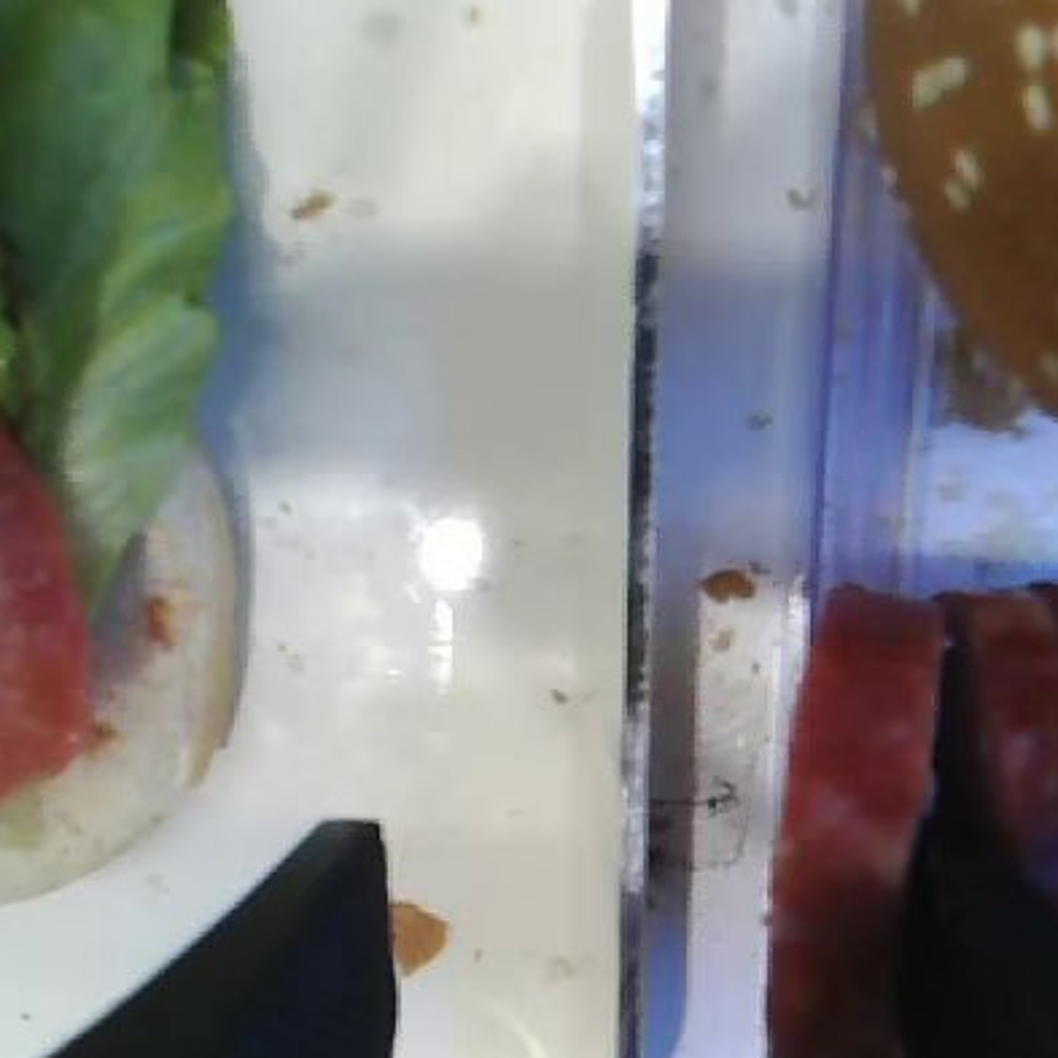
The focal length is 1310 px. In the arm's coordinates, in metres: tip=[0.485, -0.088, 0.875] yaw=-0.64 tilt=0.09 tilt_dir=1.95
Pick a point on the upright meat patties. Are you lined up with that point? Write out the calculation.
Upright meat patties: at (857, 876)
Going straight down, the gripper lands at: (680, 665)
Error right in the picture ≈ 0.018 m
Error up in the picture ≈ 0.008 m (measured in the arm's xy plane; from this camera angle, the point appears below the landing spot)
Picture right, in the arm's axes = (cos(yaw), sin(yaw)) = (cos(-0.64), sin(-0.64)) = (0.802, -0.597)
Picture up, in the arm's axes = (-sin(yaw), cos(yaw)) = (0.597, 0.802)
Move = error right · picture right + error up · picture up = 0.018 · (0.802, -0.597) + 0.008 · (0.597, 0.802) = (0.019, -0.004) m
New position = tip + move = (0.485, -0.088) + (0.019, -0.004) = (0.504, -0.092) m
Distance to move = √(0.019² + (-0.004)²) = 0.019 m
Lined up (within 0.02 m)? 0.019 < 0.02, so yes
